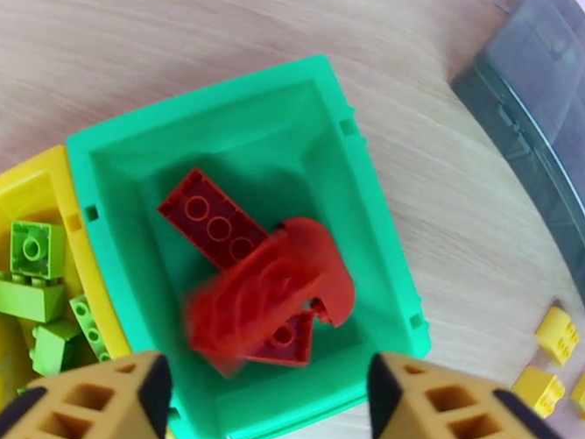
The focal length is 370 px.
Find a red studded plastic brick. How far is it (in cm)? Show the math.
Position in the image: (199, 208)
Endpoints: (192, 243), (232, 201)
Span in the image = sqrt((232 - 192)^2 + (243 - 201)^2) = 58 px
True span ≈ 3.1 cm
Distance from the camera = focal length * true span / span in the image = 370 * 3.1 / 58 = 19.8 cm
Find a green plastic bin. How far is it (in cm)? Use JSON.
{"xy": [274, 135], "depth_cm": 22.3}
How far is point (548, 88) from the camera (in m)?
0.188
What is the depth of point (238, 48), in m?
0.234
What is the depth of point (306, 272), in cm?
18.0
